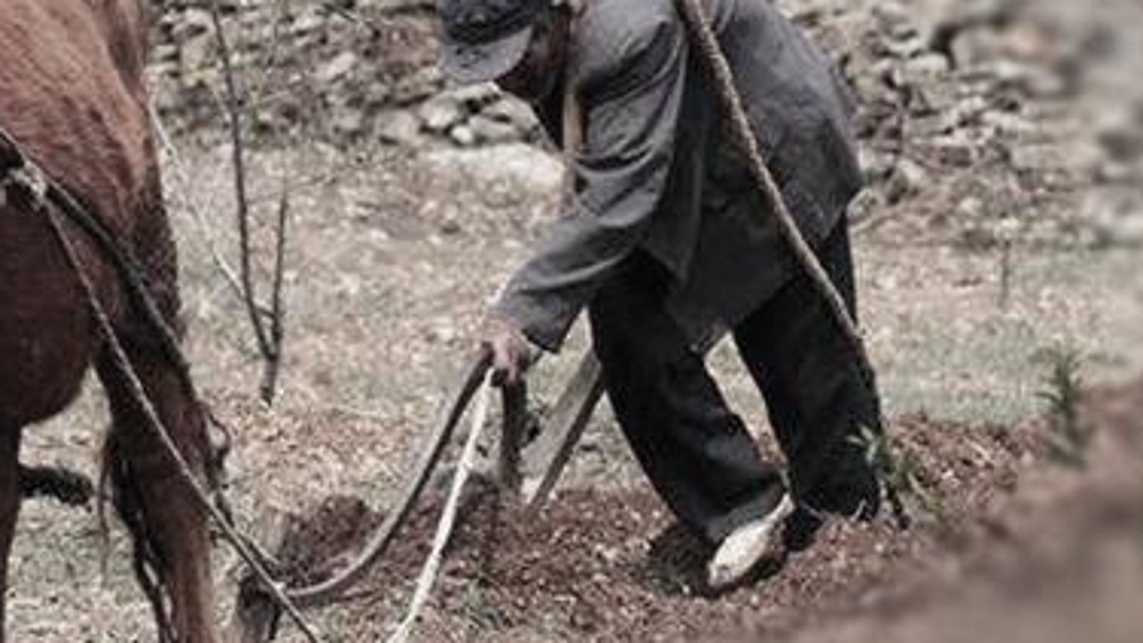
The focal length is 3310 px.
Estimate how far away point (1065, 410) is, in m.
5.93
